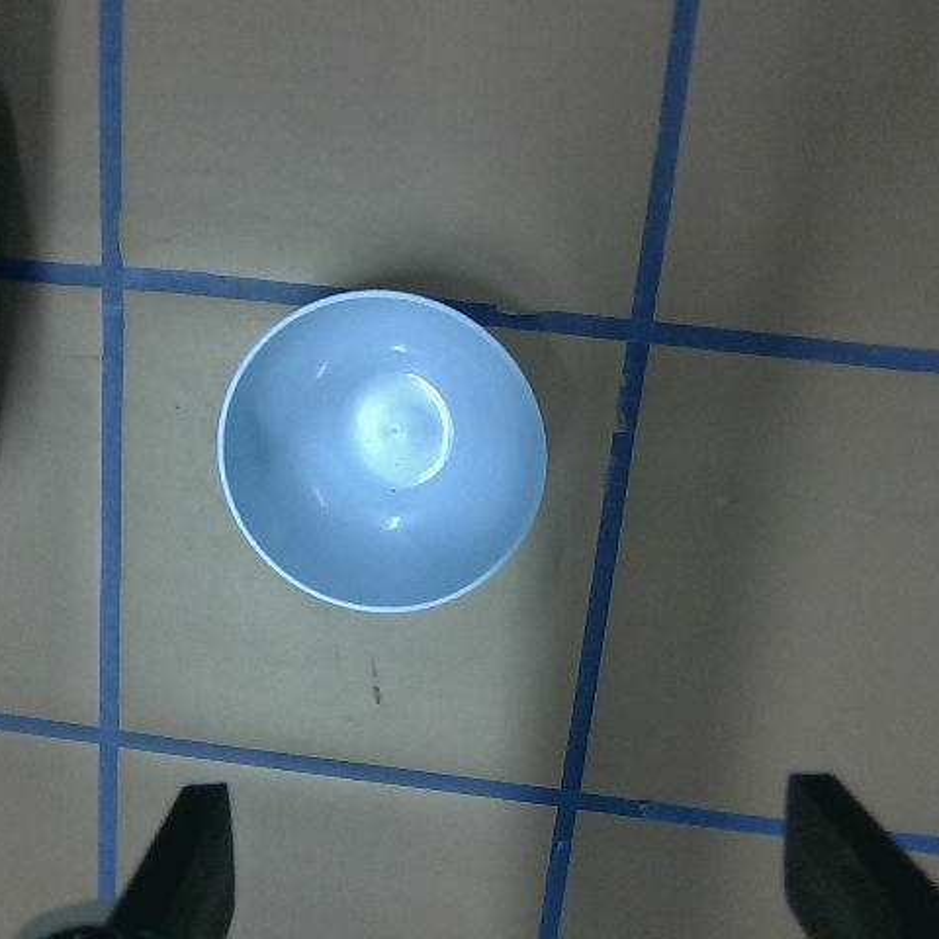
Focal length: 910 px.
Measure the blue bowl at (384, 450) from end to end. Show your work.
True size ≈ 13.4 cm
Edge pixels: (266, 335), (498, 568)
Size in the image = √((498 − 266)² + (568 − 335)²) = 329 px
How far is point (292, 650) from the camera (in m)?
0.46
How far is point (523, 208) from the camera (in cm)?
39.6
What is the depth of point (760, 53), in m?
0.37
